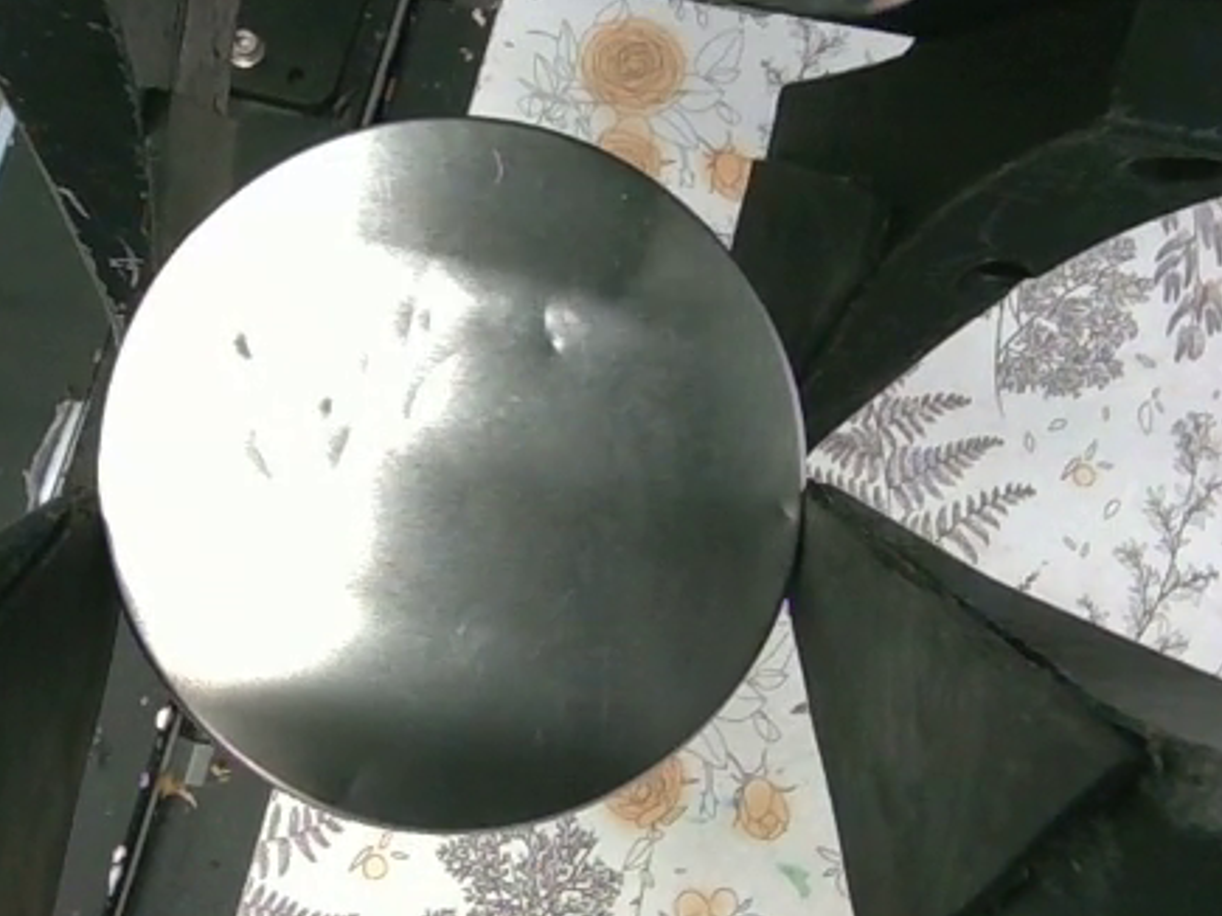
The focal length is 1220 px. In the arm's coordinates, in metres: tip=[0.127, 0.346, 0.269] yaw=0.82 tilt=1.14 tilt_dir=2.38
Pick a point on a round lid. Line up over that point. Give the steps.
Round lid: pixel (450, 434)
Going straight down, the gripper lands at: (451, 514)
Gap right in the picture ≈ 0.000 m
Gap up in the picture ≈ 0.007 m
Picture right, in the arm's axes = (cos(yaw), sin(yaw)) = (cos(0.82), sin(0.82)) = (0.682, 0.731)
Picture up, in the arm's axes = (-sin(yaw), cos(yaw)) = (-0.731, 0.682)
Move = gap right × picture right + gap up × picture up = 0.000 × (0.682, 0.731) + 0.007 × (-0.731, 0.682) = (-0.005, 0.005) m
Target = tip + move = (0.127, 0.346) + (-0.005, 0.005) = (0.122, 0.351) m
Length of the move = √((-0.005)² + 0.005²) = 0.007 m
Lined up already (within 0.02 m)? 0.007 < 0.02, so yes
